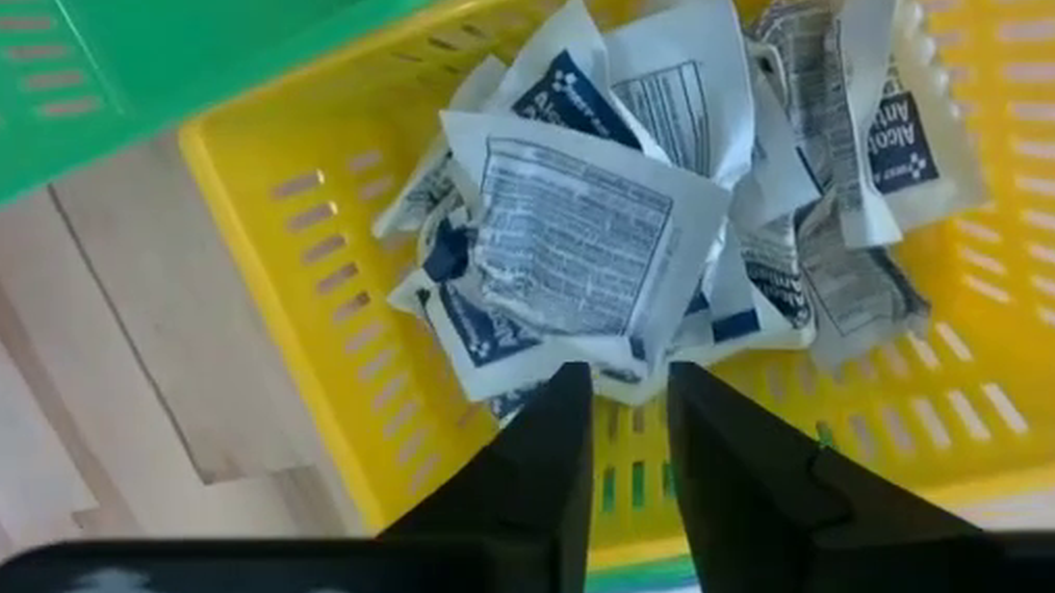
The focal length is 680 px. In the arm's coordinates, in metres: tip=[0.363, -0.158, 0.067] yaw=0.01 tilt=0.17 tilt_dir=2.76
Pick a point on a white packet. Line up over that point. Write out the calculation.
White packet: at (598, 223)
Going straight down, the gripper lands at: (649, 359)
Error right in the picture ≈ -0.010 m
Error up in the picture ≈ 0.024 m
Picture right, in the arm's axes = (cos(yaw), sin(yaw)) = (cos(0.01), sin(0.01)) = (1.000, 0.010)
Picture up, in the arm's axes = (-sin(yaw), cos(yaw)) = (-0.010, 1.000)
Move = error right × picture right + error up × picture up = -0.010 × (1.000, 0.010) + 0.024 × (-0.010, 1.000) = (-0.010, 0.024) m
Target = tip + move = (0.363, -0.158) + (-0.010, 0.024) = (0.353, -0.134) m
Distance to move = √((-0.010)² + 0.024²) = 0.026 m
Already lined up (within 0.02 m)? 0.026 ≥ 0.02, so no
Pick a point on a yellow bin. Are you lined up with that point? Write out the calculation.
Yellow bin: at (995, 408)
Going straight down, the gripper lands at: (649, 359)
Error right in the picture ≈ 0.072 m
Error up in the picture ≈ -0.016 m
Picture right, in the arm's axes = (cos(yaw), sin(yaw)) = (cos(0.01), sin(0.01)) = (1.000, 0.010)
Picture up, in the arm's axes = (-sin(yaw), cos(yaw)) = (-0.010, 1.000)
Move = error right × picture right + error up × picture up = 0.072 × (1.000, 0.010) + (-0.016) × (-0.010, 1.000) = (0.072, -0.015) m
Target = tip + move = (0.363, -0.158) + (0.072, -0.015) = (0.435, -0.173) m
Distance to move = √(0.072² + (-0.015)²) = 0.074 m
Lined up (within 0.02 m)? 0.074 ≥ 0.02, so no
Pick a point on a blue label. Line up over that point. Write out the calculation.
Blue label: at (904, 169)
Going straight down, the gripper lands at: (649, 359)
Error right in the picture ≈ 0.049 m
Error up in the picture ≈ 0.032 m
Picture right, in the arm's axes = (cos(yaw), sin(yaw)) = (cos(0.01), sin(0.01)) = (1.000, 0.010)
Picture up, in the arm's axes = (-sin(yaw), cos(yaw)) = (-0.010, 1.000)
Move = error right × picture right + error up × picture up = 0.049 × (1.000, 0.010) + 0.032 × (-0.010, 1.000) = (0.049, 0.032) m
Target = tip + move = (0.363, -0.158) + (0.049, 0.032) = (0.412, -0.126) m
Distance to move = √(0.049² + 0.032²) = 0.059 m
Already lined up (within 0.02 m)? 0.059 ≥ 0.02, so no
